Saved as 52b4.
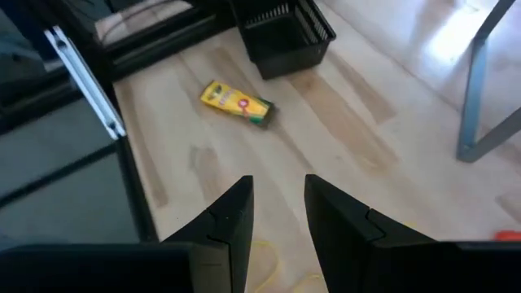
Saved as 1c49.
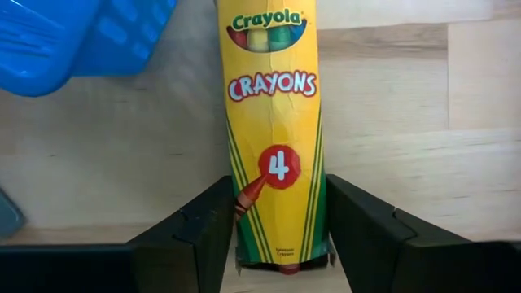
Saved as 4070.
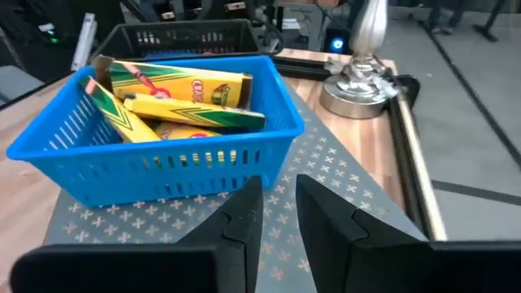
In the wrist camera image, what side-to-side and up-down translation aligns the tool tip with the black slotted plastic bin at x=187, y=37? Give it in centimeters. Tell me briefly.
Approximately 10 cm to the left and 7 cm up.
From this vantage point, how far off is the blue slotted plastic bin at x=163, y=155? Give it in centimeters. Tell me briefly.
Depth: 15 cm.
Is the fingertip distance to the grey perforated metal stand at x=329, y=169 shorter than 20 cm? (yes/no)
yes
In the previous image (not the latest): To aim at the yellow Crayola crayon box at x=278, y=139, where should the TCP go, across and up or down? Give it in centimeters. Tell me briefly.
Slide 0 cm to the left and 3 cm up.
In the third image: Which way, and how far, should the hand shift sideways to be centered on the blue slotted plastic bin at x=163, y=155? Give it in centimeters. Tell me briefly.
Roughly 6 cm to the left.
